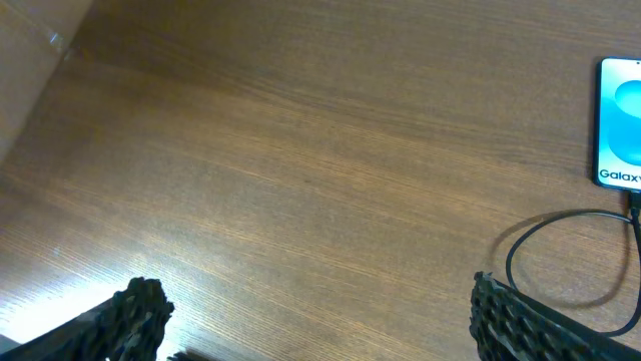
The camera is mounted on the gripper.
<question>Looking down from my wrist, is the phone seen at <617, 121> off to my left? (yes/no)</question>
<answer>No.</answer>
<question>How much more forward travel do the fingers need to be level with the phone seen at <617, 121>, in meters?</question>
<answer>0.278 meters.</answer>
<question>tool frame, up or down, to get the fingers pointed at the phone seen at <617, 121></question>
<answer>Down.</answer>
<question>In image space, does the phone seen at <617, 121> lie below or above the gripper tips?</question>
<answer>Above.</answer>
